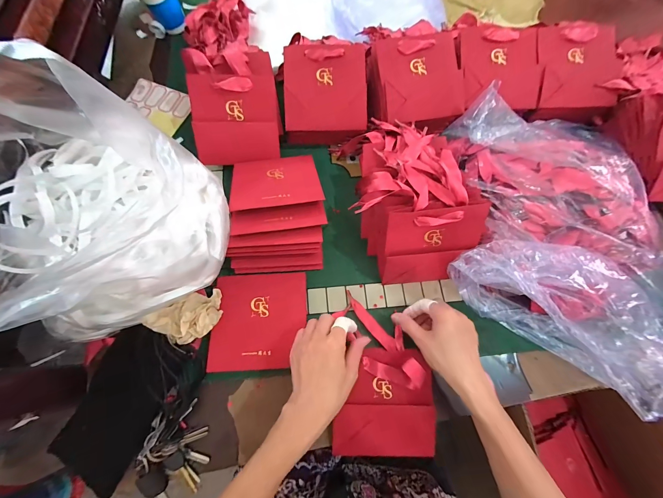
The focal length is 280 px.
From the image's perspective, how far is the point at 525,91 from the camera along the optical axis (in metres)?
0.50

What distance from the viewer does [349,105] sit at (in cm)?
47.4

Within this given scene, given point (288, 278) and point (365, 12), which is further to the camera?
point (365, 12)

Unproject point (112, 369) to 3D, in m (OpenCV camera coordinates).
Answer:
(-0.277, 0.153, 0.353)

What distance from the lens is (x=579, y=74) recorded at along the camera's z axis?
47.9cm

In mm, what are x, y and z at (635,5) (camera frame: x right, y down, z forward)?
(832, -667, 764)

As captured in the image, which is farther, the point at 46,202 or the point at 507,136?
the point at 507,136

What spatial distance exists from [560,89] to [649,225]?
268mm

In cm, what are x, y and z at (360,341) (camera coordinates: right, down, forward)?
(3.9, 12.1, 36.8)

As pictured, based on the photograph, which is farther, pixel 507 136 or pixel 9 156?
pixel 507 136

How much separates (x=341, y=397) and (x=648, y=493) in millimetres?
813

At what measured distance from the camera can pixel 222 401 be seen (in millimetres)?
398

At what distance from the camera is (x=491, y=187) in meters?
0.44

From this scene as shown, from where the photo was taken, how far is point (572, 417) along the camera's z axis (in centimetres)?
68.7

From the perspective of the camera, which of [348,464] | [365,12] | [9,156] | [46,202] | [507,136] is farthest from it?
[365,12]

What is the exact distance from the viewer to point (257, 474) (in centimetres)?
29.3

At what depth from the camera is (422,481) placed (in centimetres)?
44.2

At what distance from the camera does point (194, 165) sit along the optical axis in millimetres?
351

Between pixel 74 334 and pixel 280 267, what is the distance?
0.953 ft

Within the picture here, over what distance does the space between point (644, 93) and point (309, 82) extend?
1.843 feet

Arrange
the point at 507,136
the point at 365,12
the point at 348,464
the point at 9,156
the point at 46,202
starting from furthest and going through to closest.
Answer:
1. the point at 365,12
2. the point at 348,464
3. the point at 507,136
4. the point at 9,156
5. the point at 46,202

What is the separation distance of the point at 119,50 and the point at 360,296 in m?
0.73

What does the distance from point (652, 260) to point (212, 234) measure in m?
0.59
